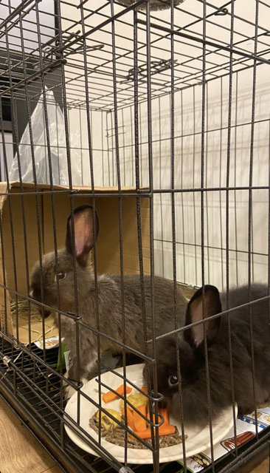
**How far back from the lens is the white ceramic plate? Spell it out.**
Five hundred eighty-six millimetres

**How far back from the lens is the brown rabbit seen at (x=104, y=298)? Spell it out.**
Eight hundred ninety-seven millimetres

**How far back from the lens is the surface at (x=194, y=307)? Spell it out.**
Six hundred fourteen millimetres

**How far back from the lens is the surface at (x=245, y=400)? Spell it out.**
Six hundred eighty-eight millimetres

**How far back from the lens is the surface at (x=243, y=397)? Spell it out.**
Six hundred eighty-five millimetres

